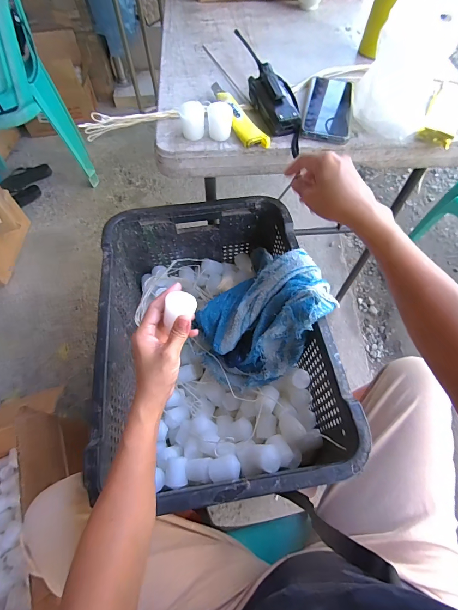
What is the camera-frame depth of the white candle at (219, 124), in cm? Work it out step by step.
Edges: (219, 101), (222, 141)
True span parallel to the image plane ≈ 6.4 cm
Apparent span = √((222 − 219)² + (141 − 101)²) = 40 px
Focal length ≈ 300 px
Depth = focal length × true span ÷ apparent span = 300 × 6.4 ÷ 40 = 48.0 cm
